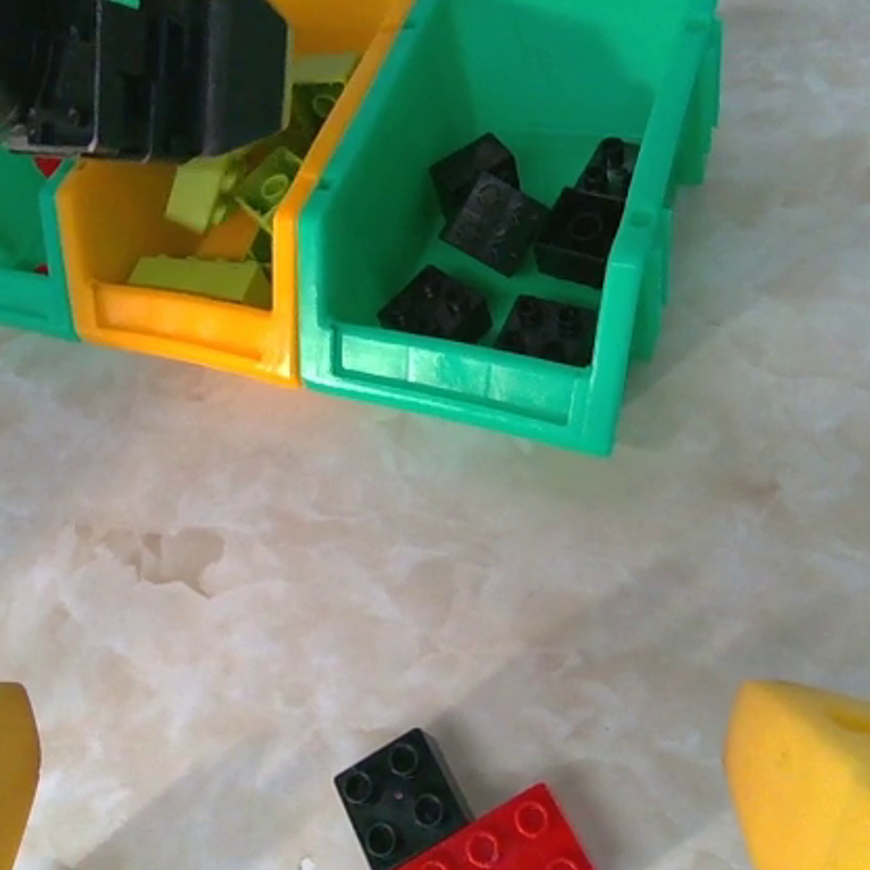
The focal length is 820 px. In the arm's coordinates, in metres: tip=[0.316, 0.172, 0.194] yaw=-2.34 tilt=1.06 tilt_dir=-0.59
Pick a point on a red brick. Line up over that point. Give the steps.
Red brick: at (499, 858)
Where the gripper would land: (566, 853)
Gap right in the image ≈ -0.018 m
Gap up in the image ≈ 0.000 m
Image right, in the arm's axes = (cos(yaw), sin(yaw)) = (cos(-2.34), sin(-2.34)) = (-0.696, -0.718)
Image up, in the arm's axes = (-sin(yaw), cos(yaw)) = (0.718, -0.696)
Move = gap right × image right + gap up × image up = -0.018 × (-0.696, -0.718) + 0.000 × (0.718, -0.696) = (0.013, 0.013) m
Target = tip + move = (0.316, 0.172) + (0.013, 0.013) = (0.329, 0.185) m
Distance to move = √(0.013² + 0.013²) = 0.018 m
Lined up to begin with (within 0.02 m)? 0.018 < 0.02, so yes
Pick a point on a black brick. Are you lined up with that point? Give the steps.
Black brick: at (407, 800)
Where the gripper would land: (566, 853)
Gap right in the image ≈ -0.044 m
Gap up in the image ≈ 0.016 m
Image right, in the arm's axes = (cos(yaw), sin(yaw)) = (cos(-2.34), sin(-2.34)) = (-0.696, -0.718)
Image up, in the arm's axes = (-sin(yaw), cos(yaw)) = (0.718, -0.696)
Move = gap right × image right + gap up × image up = -0.044 × (-0.696, -0.718) + 0.016 × (0.718, -0.696) = (0.042, 0.020) m
Target = tip + move = (0.316, 0.172) + (0.042, 0.020) = (0.358, 0.192) m
Distance to move = √(0.042² + 0.020²) = 0.047 m
Lined up (within 0.02 m)? 0.047 ≥ 0.02, so no
